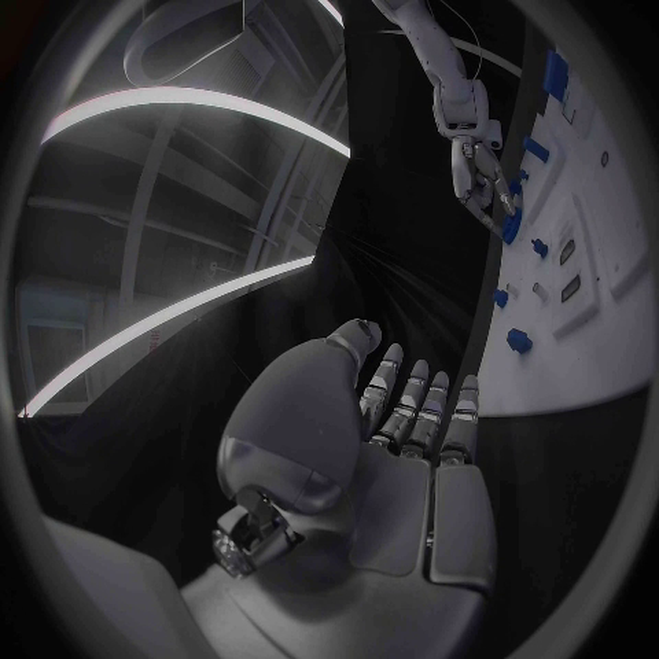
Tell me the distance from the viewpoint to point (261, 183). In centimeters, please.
212.2
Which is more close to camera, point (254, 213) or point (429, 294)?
point (429, 294)
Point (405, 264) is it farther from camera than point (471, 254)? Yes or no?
yes
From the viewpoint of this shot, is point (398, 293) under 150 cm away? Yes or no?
yes
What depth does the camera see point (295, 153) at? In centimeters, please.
223.5
